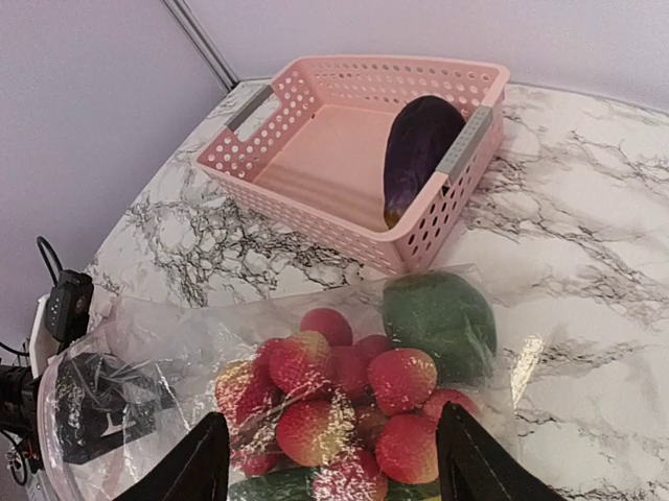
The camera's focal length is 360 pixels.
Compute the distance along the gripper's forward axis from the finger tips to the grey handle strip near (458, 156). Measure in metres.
Approx. 0.175 m
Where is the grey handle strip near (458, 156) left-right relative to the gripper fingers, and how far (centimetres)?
9.1 cm right
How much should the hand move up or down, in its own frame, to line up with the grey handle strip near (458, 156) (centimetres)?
4.3 cm up
